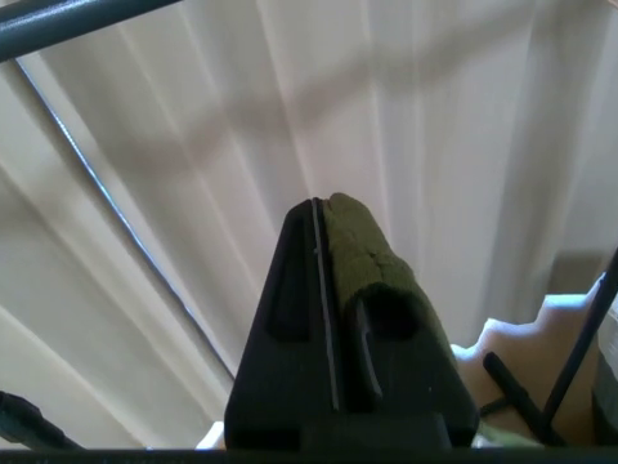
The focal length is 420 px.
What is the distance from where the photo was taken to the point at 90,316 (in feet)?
2.298

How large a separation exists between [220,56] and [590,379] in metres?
1.091

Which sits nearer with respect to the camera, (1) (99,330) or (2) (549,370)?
(1) (99,330)

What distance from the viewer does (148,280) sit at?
0.644 metres

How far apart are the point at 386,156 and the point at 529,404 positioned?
775mm

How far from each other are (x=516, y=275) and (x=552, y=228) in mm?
144

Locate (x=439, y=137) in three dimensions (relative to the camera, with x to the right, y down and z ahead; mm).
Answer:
(206, -150, 673)

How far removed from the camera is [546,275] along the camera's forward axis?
1025 mm

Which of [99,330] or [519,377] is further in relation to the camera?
[519,377]

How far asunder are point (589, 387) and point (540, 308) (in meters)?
0.219

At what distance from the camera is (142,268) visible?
2.055 ft

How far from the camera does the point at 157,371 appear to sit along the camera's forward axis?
86.4 cm

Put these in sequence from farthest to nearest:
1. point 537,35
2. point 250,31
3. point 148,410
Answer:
point 148,410 → point 537,35 → point 250,31

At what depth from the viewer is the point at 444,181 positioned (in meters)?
0.741

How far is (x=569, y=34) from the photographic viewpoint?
60.9cm

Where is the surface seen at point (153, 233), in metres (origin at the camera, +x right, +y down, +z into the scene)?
(-0.221, 0.003, 0.584)

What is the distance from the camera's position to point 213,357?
81.6cm

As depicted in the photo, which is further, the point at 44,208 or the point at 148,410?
the point at 148,410

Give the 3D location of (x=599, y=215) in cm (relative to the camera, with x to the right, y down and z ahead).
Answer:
(63.3, -3.5, 93.2)

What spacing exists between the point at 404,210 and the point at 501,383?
0.627m

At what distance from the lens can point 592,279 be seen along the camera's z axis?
1115mm

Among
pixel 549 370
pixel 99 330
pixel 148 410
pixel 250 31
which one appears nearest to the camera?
pixel 250 31

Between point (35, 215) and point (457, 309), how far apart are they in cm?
90.0
